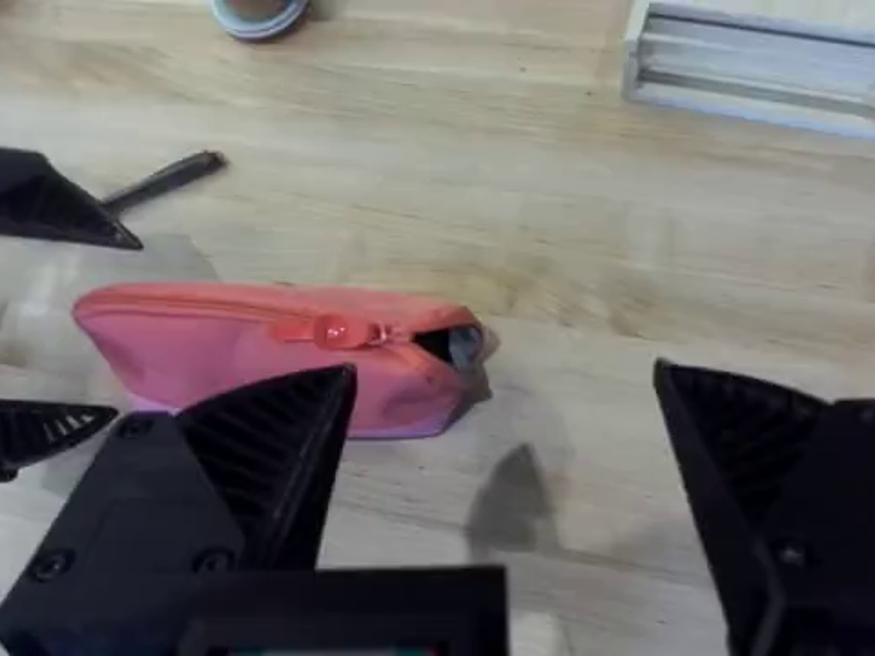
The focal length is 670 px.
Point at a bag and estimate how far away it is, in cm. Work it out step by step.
Location: (194, 338)
Edges: (82, 328), (478, 378)
Apparent span = sqrt((478 - 82)**2 + (378 - 328)**2) = 399 px
Physical span ~ 22.6 cm
Depth = focal length * physical span / apparent span = 670 * 22.6 / 399 = 37.9 cm
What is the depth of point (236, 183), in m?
0.491
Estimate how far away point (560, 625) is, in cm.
36.7
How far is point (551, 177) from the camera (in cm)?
46.0
